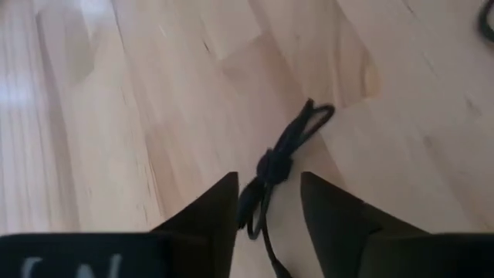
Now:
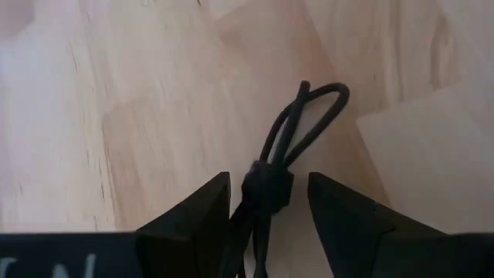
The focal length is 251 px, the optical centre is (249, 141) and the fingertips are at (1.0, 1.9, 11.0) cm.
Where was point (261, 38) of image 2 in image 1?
[252, 72]
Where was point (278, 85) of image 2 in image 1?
[265, 103]
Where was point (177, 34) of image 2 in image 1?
[194, 72]
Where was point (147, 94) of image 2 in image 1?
[176, 116]
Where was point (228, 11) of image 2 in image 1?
[228, 55]
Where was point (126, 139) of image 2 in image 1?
[163, 147]
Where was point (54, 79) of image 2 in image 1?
[109, 110]
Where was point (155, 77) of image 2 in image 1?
[181, 104]
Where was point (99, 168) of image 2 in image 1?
[145, 172]
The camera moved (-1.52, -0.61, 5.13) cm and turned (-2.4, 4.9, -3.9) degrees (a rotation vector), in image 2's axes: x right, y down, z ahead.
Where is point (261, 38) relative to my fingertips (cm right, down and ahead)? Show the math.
Match in image 1: (252, 72)
Lens distortion: small
Without the rotation = (252, 72) rotated by (2.4, -4.9, 3.9) degrees = (236, 60)
Parallax in x = 236 − 261 = -25 px
Pixels from centre = 236 − 249 = -13 px
Depth = (focal length × move right − pixels from centre × move ahead) / parallax = (251 × (-1.52) − (-13) × 5.13) / (-25) = (-381.52 − (-66.69)) / (-25) = -314.83 / (-25) = 12.6 cm
Right of the camera = (x − centre x) × depth / focal length = (261 − 249) × 12.6 / 251 = 0.6 cm
Down from the camera = (y − centre y) × depth / focal length = (38 − 141) × 12.6 / 251 = -5.2 cm
From the fingertips = (right, down, depth) − fingertips = (0.6, -5.2, 12.6) − (1.0, 1.9, 11.0) = (-0.4, -7.1, 1.6) cm
Would closing now pinch that exact spot? no
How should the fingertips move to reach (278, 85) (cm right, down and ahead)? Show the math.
Match in image 1: (265, 103)
Lens distortion: small
Without the rotation = (265, 103) rotated by (2.4, -4.9, 3.9) degrees = (246, 93)
Parallax in x = 246 − 278 = -32 px
Pixels from centre = 246 − 249 = -3 px
Depth = (focal length × move right − pixels from centre × move ahead) / parallax = (251 × (-1.52) − (-3) × 5.13) / (-32) = (-381.52 − (-15.39)) / (-32) = -366.13 / (-32) = 11.4 cm
Right of the camera = (x − centre x) × depth / focal length = (278 − 249) × 11.4 / 251 = 1.3 cm
Down from the camera = (y − centre y) × depth / focal length = (85 − 141) × 11.4 / 251 = -2.5 cm
From the fingertips = (right, down, depth) − fingertips = (1.3, -2.5, 11.4) − (1.0, 1.9, 11.0) = (0.3, -4.4, 0.4) cm
Would closing now pinch that exact spot? no
